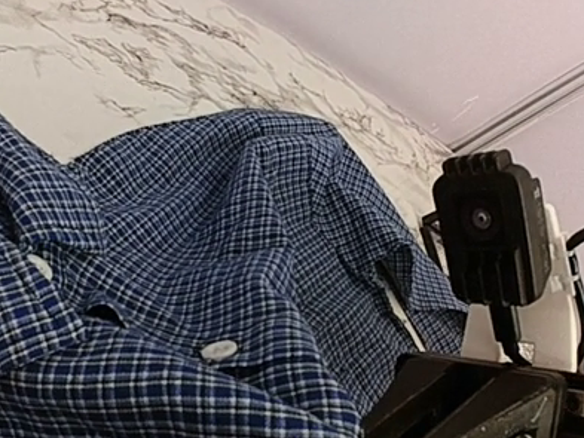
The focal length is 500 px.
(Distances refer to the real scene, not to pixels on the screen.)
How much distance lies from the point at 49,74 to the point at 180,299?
170mm

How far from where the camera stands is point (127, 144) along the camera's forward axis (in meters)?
0.279

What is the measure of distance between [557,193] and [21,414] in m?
0.847

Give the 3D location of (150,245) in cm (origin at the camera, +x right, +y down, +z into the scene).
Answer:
(-7.0, 1.2, 24.3)

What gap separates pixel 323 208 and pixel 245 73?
149 mm

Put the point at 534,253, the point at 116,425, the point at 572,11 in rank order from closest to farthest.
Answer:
the point at 116,425 < the point at 534,253 < the point at 572,11

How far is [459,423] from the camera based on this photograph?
0.434ft

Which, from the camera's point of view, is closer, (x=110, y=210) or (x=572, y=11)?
(x=110, y=210)

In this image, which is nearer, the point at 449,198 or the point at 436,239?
the point at 449,198

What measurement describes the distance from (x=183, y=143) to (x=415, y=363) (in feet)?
0.651

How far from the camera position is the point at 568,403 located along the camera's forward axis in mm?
149

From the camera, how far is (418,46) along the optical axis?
66.0 centimetres

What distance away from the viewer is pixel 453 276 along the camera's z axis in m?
0.179

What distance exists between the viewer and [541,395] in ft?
0.452

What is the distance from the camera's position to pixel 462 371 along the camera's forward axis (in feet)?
0.559

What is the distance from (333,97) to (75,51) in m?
0.332

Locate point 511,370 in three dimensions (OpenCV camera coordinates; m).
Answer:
(0.076, 0.051, 0.155)

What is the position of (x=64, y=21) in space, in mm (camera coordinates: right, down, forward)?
(-155, -139, 305)

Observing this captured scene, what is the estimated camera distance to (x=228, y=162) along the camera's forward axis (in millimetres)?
333

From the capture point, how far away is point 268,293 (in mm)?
202

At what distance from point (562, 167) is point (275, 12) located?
54.9cm

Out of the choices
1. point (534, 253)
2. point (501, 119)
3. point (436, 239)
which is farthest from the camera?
point (501, 119)
